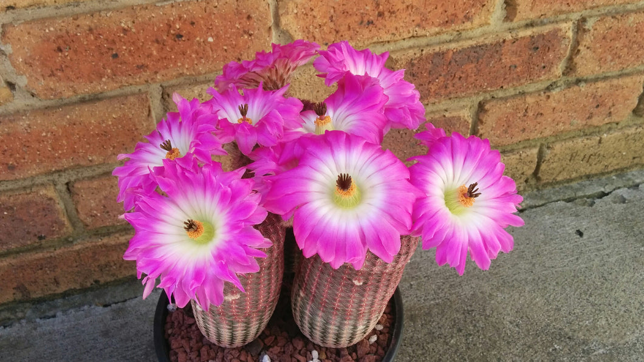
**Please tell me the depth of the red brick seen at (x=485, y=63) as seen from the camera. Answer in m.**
0.720 meters

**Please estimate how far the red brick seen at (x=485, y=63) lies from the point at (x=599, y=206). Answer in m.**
0.257 meters

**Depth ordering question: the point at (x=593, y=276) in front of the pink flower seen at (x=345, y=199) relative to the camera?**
nope

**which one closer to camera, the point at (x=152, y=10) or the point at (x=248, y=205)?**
the point at (x=248, y=205)

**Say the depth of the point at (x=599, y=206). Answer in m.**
0.851 meters

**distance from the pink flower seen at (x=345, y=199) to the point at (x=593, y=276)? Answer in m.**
0.448 meters

